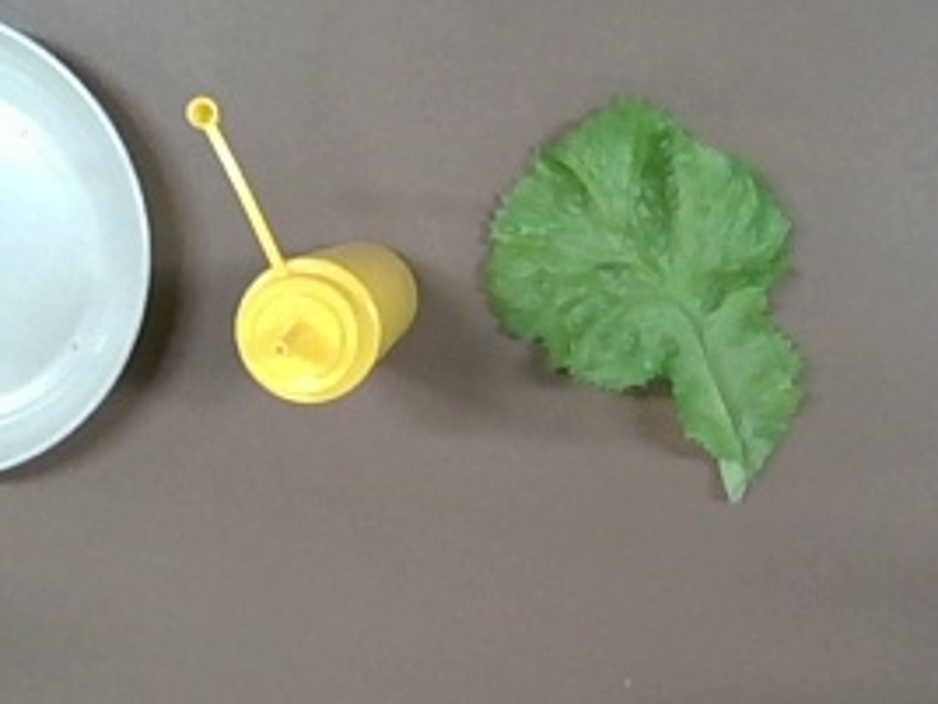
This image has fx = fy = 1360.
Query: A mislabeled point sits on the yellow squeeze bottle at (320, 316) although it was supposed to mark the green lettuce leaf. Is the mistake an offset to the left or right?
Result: left
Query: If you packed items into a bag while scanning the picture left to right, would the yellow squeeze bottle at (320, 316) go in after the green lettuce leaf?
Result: no
